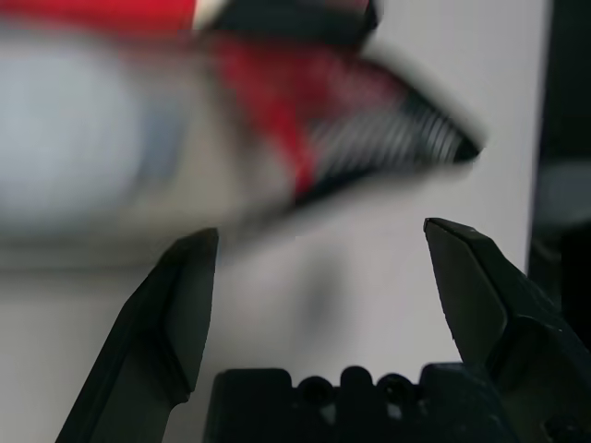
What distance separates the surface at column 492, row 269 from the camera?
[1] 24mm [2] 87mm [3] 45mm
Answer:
[2] 87mm
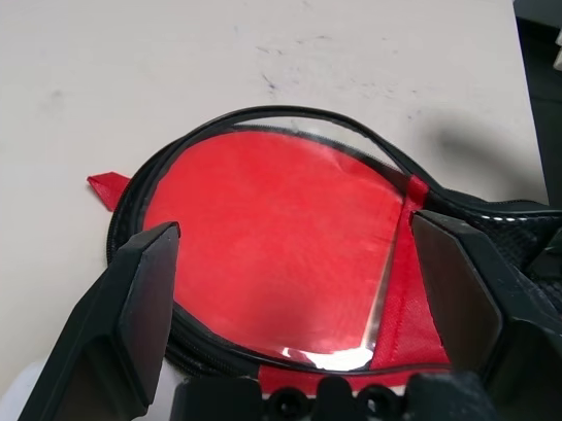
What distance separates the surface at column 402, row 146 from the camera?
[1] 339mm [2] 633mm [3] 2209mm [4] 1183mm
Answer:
[1] 339mm
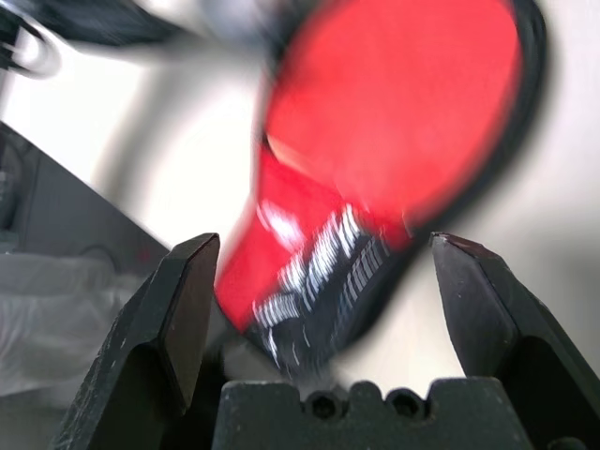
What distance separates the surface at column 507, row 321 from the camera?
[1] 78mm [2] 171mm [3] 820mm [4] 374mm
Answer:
[1] 78mm
